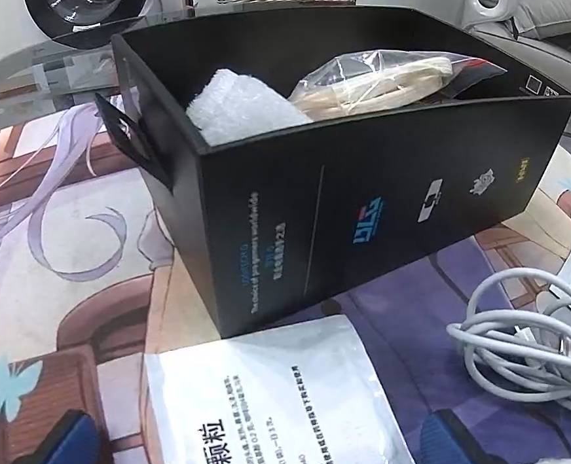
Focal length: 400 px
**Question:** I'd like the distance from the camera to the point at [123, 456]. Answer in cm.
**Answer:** 9.9 cm

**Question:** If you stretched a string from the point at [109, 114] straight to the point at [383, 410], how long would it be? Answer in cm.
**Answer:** 12.9 cm

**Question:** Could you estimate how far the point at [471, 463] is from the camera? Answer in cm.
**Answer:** 7.5 cm

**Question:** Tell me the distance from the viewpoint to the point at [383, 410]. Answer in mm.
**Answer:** 113 mm

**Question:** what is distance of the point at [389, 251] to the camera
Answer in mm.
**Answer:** 145 mm

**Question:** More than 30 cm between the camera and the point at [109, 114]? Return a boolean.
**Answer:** False

